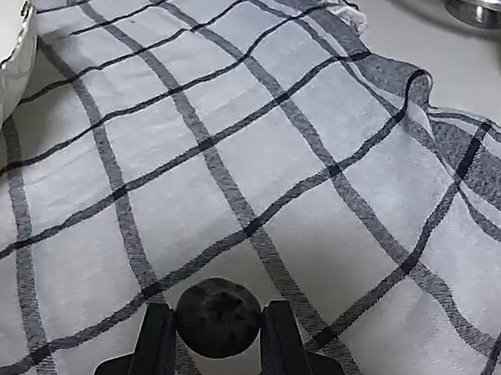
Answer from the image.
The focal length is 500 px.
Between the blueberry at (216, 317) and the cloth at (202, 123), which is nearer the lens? The blueberry.
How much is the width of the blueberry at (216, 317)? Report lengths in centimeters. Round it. 2 centimeters.
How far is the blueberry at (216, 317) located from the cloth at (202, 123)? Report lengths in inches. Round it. 7 inches.
